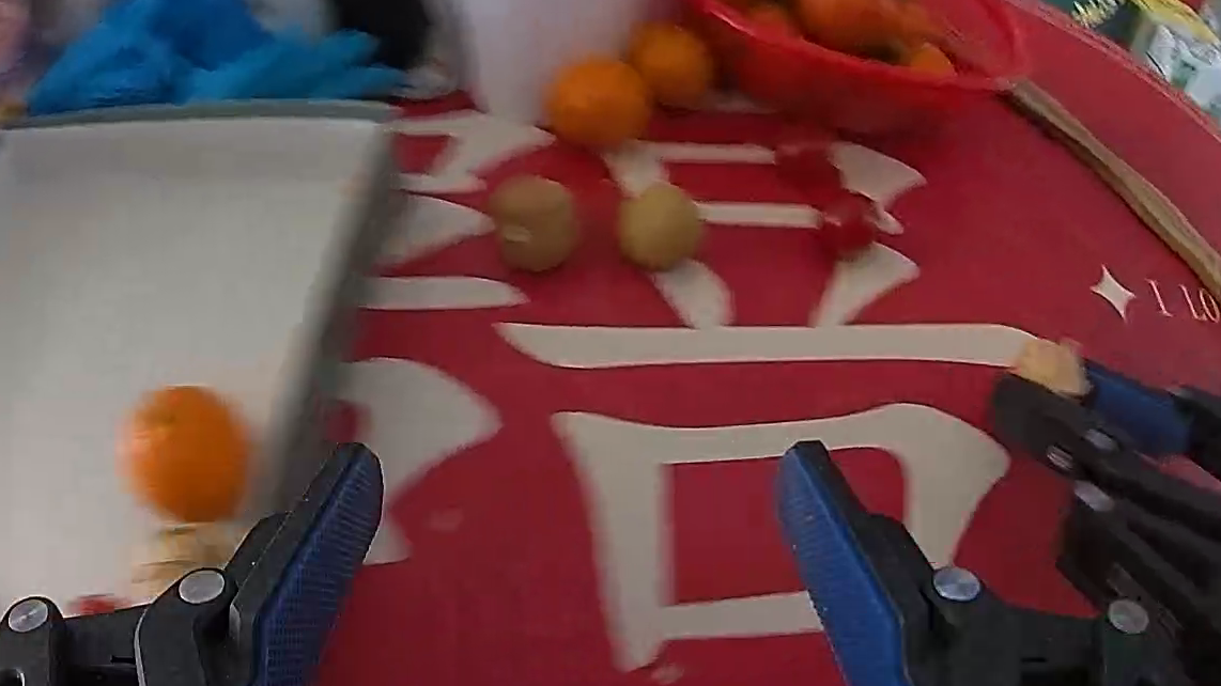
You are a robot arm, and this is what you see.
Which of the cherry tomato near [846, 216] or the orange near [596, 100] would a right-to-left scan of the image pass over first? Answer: the cherry tomato
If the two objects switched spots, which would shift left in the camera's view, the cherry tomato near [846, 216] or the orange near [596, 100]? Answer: the cherry tomato
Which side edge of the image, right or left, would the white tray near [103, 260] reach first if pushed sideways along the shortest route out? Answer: left
